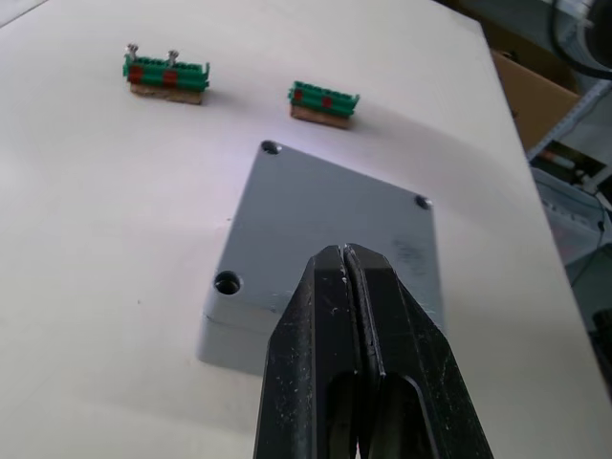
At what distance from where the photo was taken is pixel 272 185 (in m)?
0.140

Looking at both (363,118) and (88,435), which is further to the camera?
(363,118)

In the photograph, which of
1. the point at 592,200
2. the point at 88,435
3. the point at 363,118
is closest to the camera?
the point at 88,435

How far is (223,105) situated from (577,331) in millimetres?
263

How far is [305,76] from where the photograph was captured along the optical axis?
300mm

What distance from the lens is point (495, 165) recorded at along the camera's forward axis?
1.019 feet

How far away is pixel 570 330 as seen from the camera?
224mm

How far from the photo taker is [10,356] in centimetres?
12.8

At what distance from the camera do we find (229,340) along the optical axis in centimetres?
13.1

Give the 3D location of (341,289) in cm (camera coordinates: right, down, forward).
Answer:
(0.7, 1.2, 7.2)

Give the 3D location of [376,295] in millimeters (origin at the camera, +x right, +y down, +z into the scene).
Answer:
(13, 12, 70)

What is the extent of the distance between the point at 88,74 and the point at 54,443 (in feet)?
0.664

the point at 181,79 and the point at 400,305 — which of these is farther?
the point at 181,79

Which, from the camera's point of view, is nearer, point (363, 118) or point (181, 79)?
point (181, 79)

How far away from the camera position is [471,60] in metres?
0.431

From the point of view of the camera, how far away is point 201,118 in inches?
9.24

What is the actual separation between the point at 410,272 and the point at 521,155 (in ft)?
0.866

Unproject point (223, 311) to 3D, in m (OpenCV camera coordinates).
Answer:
(-0.026, 0.026, 0.118)

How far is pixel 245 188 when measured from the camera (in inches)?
5.44

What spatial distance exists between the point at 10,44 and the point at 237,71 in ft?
0.450

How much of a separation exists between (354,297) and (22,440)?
0.389 feet

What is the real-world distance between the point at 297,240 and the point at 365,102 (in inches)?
8.43

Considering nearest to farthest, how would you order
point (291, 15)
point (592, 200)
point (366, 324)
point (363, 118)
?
point (366, 324)
point (363, 118)
point (291, 15)
point (592, 200)
